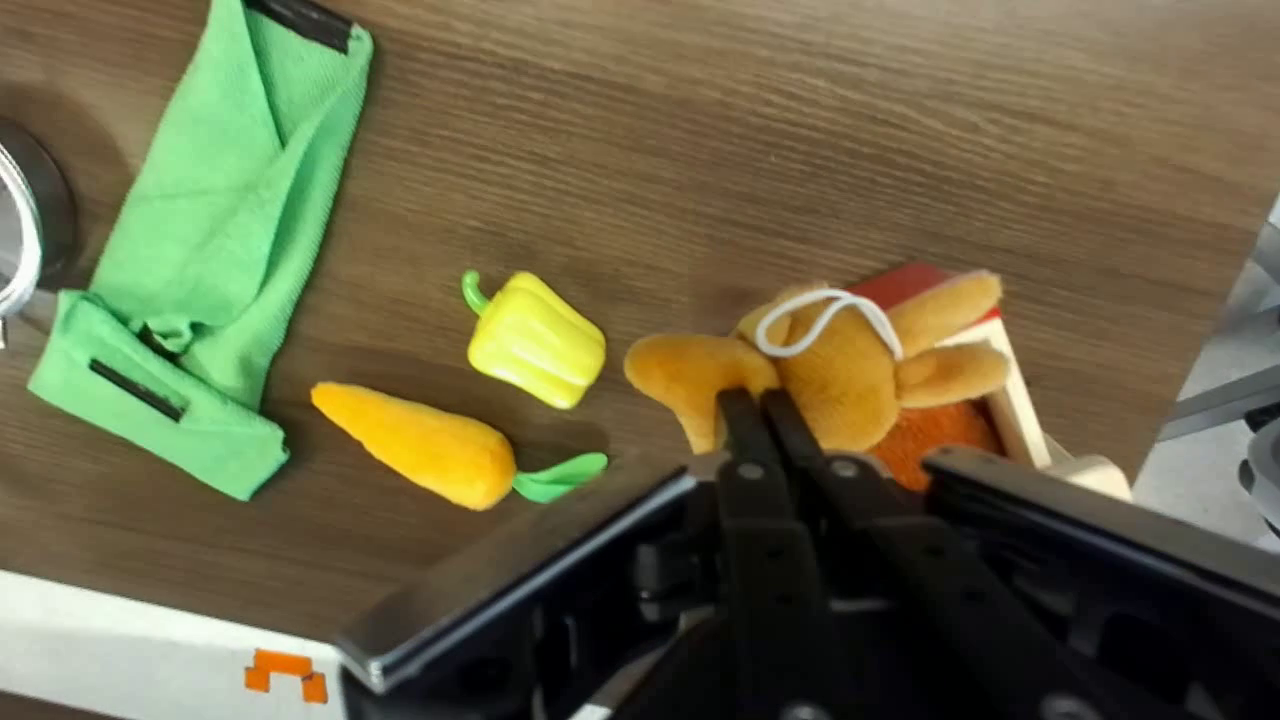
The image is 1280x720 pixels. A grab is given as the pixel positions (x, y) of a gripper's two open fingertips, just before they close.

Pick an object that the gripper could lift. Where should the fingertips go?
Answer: [[491, 385], [575, 261]]

